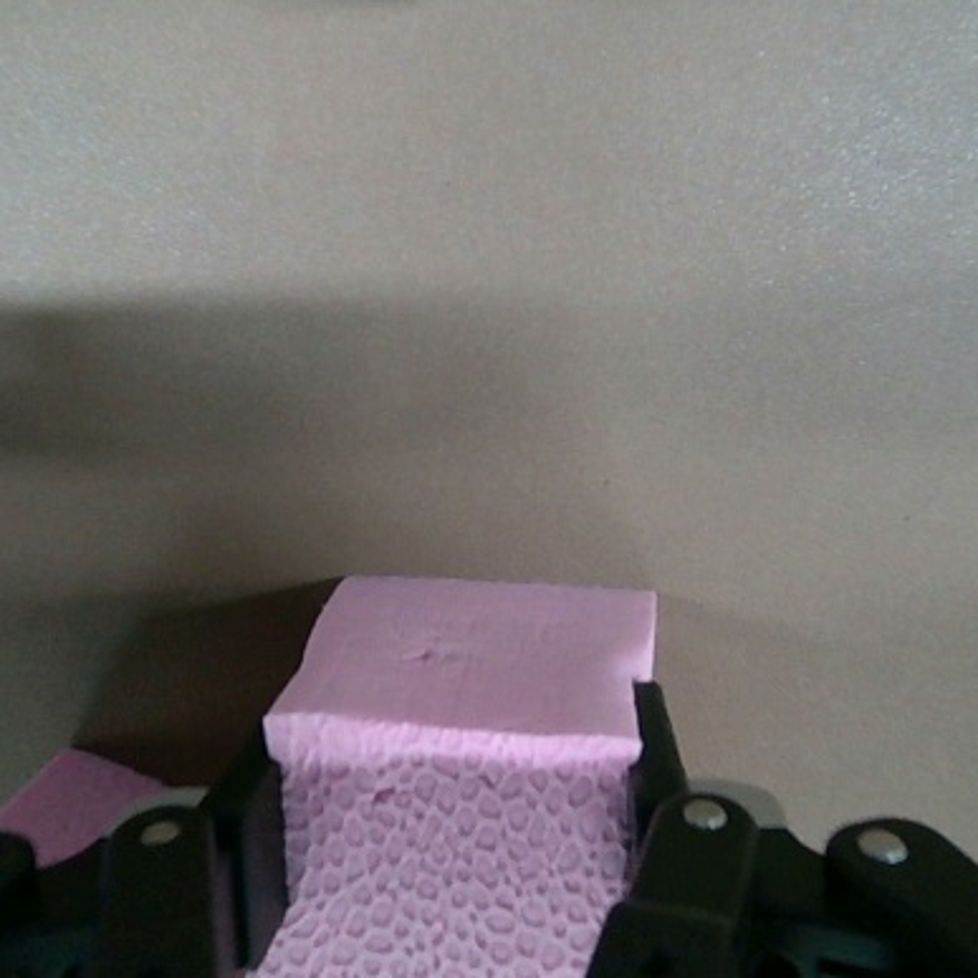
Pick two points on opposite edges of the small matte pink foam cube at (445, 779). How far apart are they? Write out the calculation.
Real span ≈ 4.7 cm
Edge pixels: (280, 776), (626, 784)
Apparent span = √((626 - 280)² + (784 - 776)²) = 346 px
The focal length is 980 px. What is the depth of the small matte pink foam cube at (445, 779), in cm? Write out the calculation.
Depth = focal length · real span / apparent span = 980 · 4.7 / 346 = 13.3 cm
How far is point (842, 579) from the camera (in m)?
0.185
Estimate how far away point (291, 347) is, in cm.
18.2
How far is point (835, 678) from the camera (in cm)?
18.8
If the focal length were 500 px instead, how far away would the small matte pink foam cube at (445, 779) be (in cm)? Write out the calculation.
Depth = focal length · real span / apparent span = 500 · 4.7 / 346 = 6.8 cm
